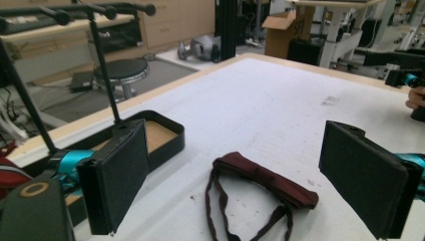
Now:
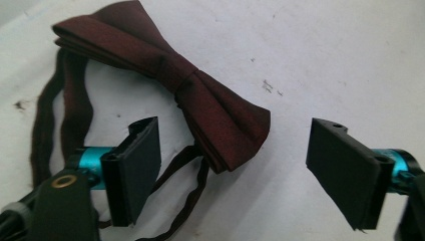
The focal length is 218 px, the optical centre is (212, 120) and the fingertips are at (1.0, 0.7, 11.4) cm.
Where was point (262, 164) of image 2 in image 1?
[322, 221]
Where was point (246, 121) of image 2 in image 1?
[305, 192]
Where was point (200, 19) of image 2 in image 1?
[266, 156]
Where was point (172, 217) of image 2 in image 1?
out of view
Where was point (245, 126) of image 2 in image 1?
[305, 194]
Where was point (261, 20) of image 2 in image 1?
[296, 154]
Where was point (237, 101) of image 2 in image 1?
[298, 185]
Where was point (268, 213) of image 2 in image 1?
out of view
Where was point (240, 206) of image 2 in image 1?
out of view
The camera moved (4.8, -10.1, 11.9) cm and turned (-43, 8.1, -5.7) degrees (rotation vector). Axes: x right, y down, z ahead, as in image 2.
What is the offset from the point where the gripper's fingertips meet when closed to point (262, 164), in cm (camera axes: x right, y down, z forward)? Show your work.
Same point in image 1: (322, 221)
Lens distortion: small
With the camera's turn undone = (322, 221) rotated by (43, -8.1, 5.7) degrees = (278, 56)
Parallax in y = 56 − 164 = -108 px
Pixels from centre = 56 − 120 = -64 px
Depth = (focal length × move down − pixels from centre × move ahead) ÷ parallax = (218 × (-10.1) − (-64) × 11.9) ÷ (-108) = (-2201.8 − (-761.6)) ÷ (-108) = -1440.2 ÷ (-108) = 13.3 cm
Right of the camera = (x − centre x) × depth ÷ focal length = (262 − 212) × 13.3 ÷ 218 = 3.1 cm
Down from the camera = (y − centre y) × depth ÷ focal length = (164 − 120) × 13.3 ÷ 218 = 2.7 cm
From the fingertips = (right, down, depth) − fingertips = (3.1, 2.7, 13.3) − (1.0, 0.7, 11.4) = (2.1, 2.0, 1.9) cm
Would closing now pinch that exact spot? no
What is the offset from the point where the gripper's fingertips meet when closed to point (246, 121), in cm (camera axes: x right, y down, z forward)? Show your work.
Same point in image 1: (305, 192)
Lens distortion: small
With the camera's turn undone = (305, 192) rotated by (43, -8.1, 5.7) degrees = (273, 28)
Parallax in y = 28 − 121 = -93 px
Pixels from centre = 28 − 120 = -92 px
Depth = (focal length × move down − pixels from centre × move ahead) ÷ parallax = (218 × (-10.1) − (-92) × 11.9) ÷ (-93) = (-2201.8 − (-1094.8)) ÷ (-93) = -1107 ÷ (-93) = 11.9 cm
Right of the camera = (x − centre x) × depth ÷ focal length = (246 − 212) × 11.9 ÷ 218 = 1.9 cm
Down from the camera = (y − centre y) × depth ÷ focal length = (121 − 120) × 11.9 ÷ 218 = 0.1 cm
From the fingertips = (right, down, depth) − fingertips = (1.9, 0.1, 11.9) − (1.0, 0.7, 11.4) = (0.9, -0.6, 0.5) cm
Would closing now pinch that exact spot? maybe
